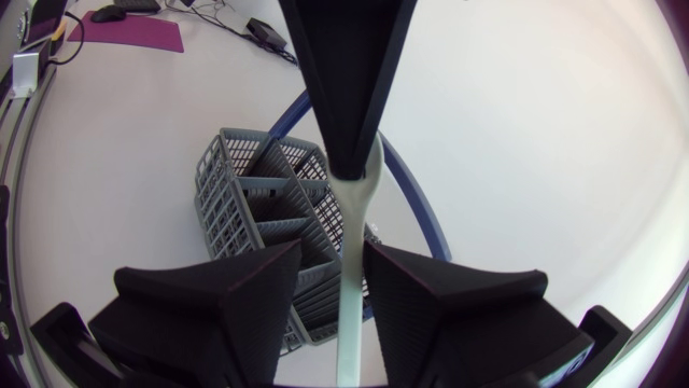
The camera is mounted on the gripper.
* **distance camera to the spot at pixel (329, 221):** 32.7 cm
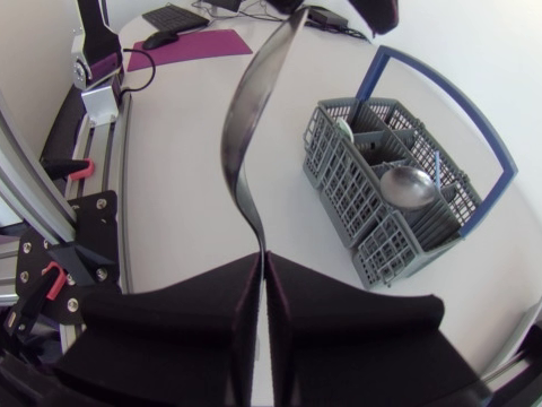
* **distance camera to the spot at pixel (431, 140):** 30.0 cm
